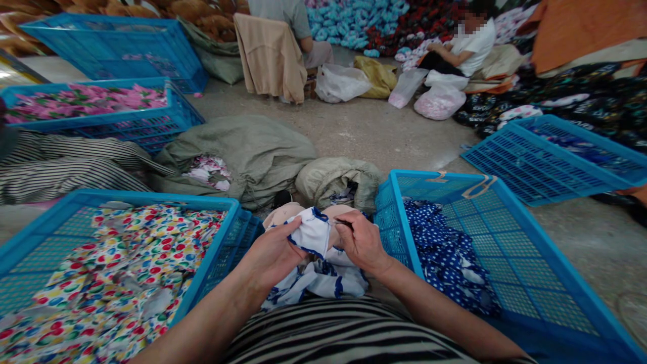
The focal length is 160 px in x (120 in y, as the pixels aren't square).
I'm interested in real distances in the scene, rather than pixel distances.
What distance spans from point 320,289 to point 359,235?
139 mm

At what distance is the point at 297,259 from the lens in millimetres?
231

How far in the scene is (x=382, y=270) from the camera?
0.240 metres

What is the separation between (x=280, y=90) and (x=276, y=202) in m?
1.288

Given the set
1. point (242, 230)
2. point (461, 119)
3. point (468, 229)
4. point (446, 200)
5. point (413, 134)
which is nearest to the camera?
point (242, 230)

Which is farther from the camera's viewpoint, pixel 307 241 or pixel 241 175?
pixel 241 175

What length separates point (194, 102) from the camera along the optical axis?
1438 mm

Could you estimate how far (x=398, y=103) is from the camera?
1.747m

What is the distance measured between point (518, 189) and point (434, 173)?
113.4 centimetres

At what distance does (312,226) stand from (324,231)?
0.86 inches

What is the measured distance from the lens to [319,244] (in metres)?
0.236

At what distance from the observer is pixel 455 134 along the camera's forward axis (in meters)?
1.610

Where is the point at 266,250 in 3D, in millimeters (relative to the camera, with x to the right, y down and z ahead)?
(-79, 112, 201)

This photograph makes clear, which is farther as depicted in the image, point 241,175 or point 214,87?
point 214,87

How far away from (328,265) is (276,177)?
2.235ft

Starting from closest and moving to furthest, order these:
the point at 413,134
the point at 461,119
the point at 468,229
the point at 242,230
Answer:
the point at 242,230 < the point at 468,229 < the point at 413,134 < the point at 461,119

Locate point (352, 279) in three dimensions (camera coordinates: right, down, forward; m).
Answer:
(0.045, 0.238, 0.296)

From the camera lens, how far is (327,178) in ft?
2.422

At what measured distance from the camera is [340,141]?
4.319 ft

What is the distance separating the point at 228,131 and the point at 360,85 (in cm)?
136.7

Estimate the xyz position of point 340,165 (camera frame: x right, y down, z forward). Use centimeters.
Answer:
(6.4, -12.7, 79.8)

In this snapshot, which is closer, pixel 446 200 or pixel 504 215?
pixel 504 215

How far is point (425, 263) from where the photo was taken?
0.574 meters
